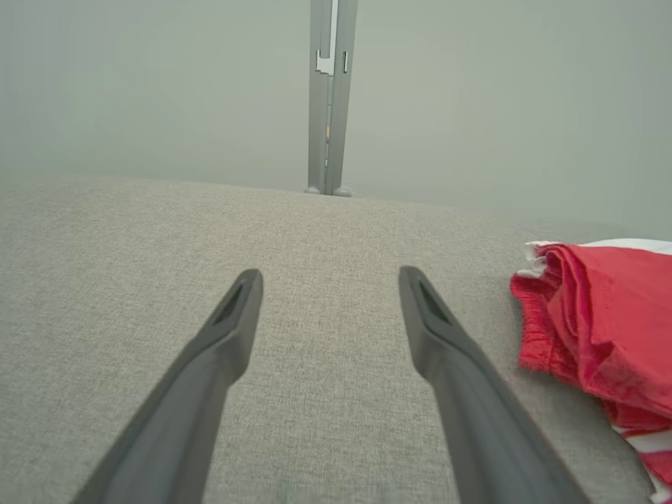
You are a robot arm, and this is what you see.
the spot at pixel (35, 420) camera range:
0.17 meters
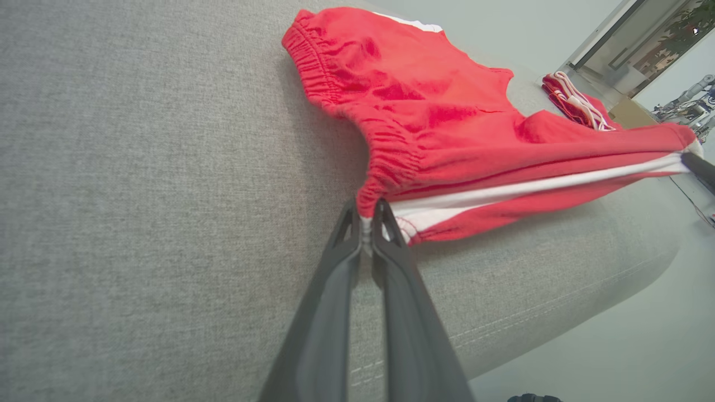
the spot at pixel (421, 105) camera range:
0.18 meters
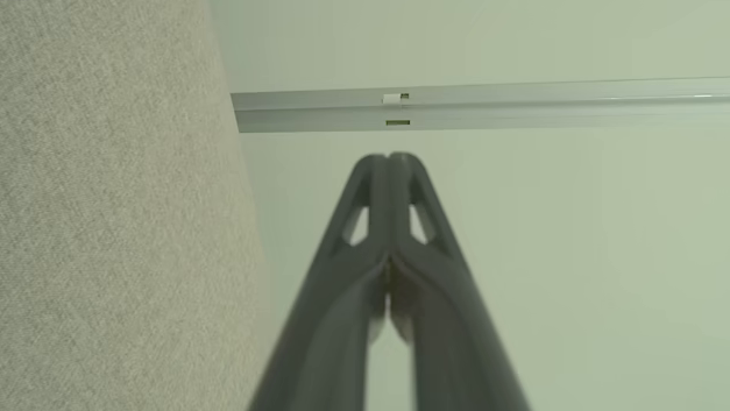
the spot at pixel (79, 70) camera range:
0.24 meters
